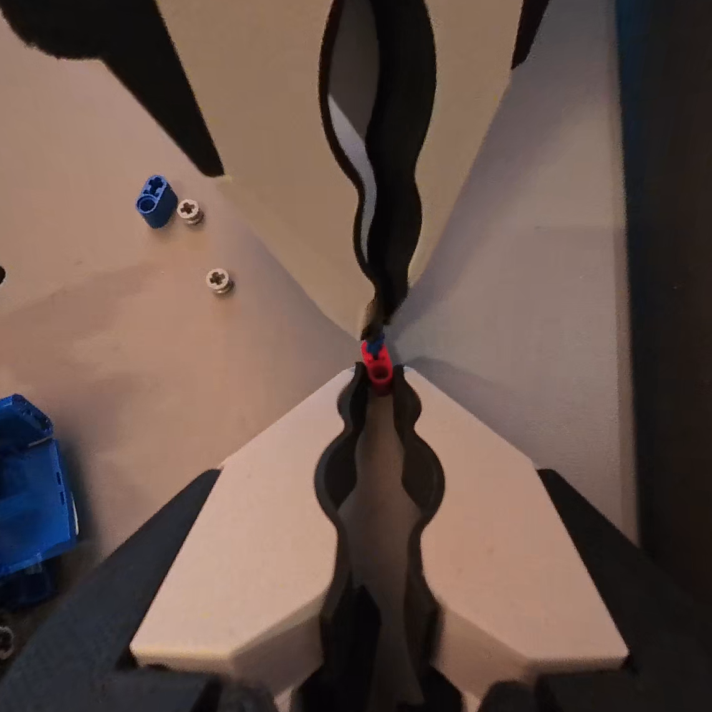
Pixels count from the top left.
Straight-line distance, the blue block @ <7, 493> to the pale grey table @ <120, 357>? Tell me briefly.
Answer: Best guess: 0.050 m.
Estimate the distance from the camera to the pale grey table @ <120, 357>. Tell me briefly.
Answer: The camera is 0.166 m from the pale grey table @ <120, 357>.
What's the distance to the small blue lego sleeve @ <154, 201> from the camera position? Answer in a sentence.
Answer: The camera is 0.179 m from the small blue lego sleeve @ <154, 201>.
How far away from the viewer does the surface at <96, 111> sit? Tell me briefly.
Answer: Roughly 0.205 m.
between the surface at <651, 411> and the surface at <668, 162> which is further from camera
Tell me briefly.
Answer: The farther one is the surface at <668, 162>.
The surface at <668, 162> to the small blue lego sleeve @ <154, 201>, how far? Tell me briefly.
Answer: My estimate is 0.164 m.
